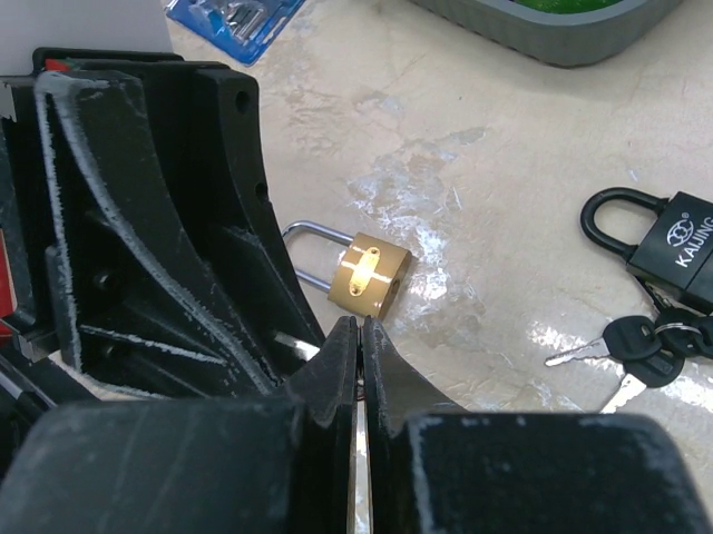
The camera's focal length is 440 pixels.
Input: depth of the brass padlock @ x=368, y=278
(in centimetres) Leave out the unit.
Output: 31.5
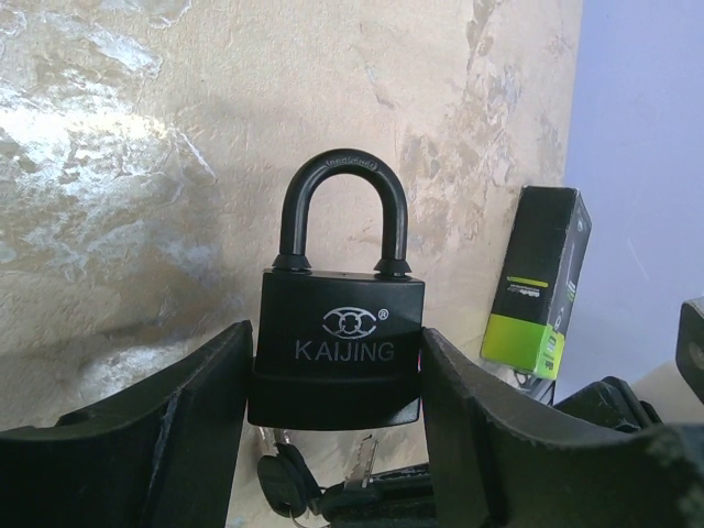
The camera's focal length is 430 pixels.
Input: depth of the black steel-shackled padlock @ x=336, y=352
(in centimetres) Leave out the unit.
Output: 13.0
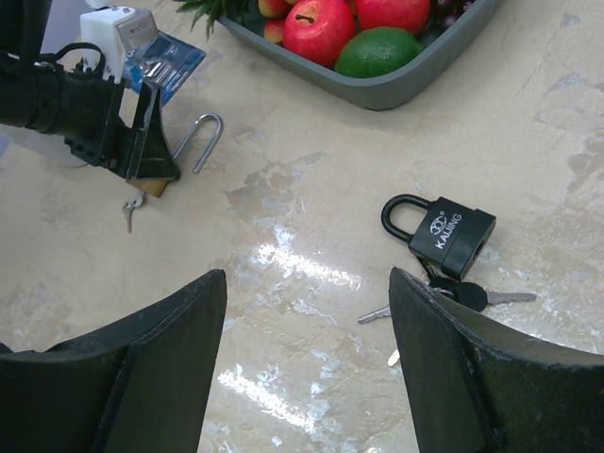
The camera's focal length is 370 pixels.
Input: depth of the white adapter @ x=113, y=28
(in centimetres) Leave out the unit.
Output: 33.5
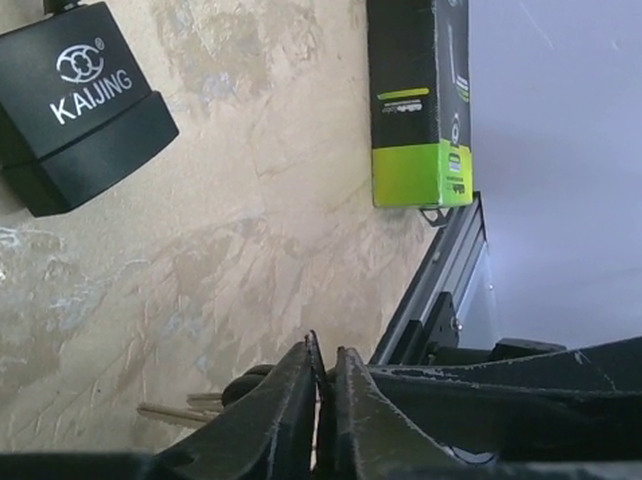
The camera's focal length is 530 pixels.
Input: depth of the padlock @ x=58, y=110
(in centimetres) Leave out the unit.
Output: 15.5
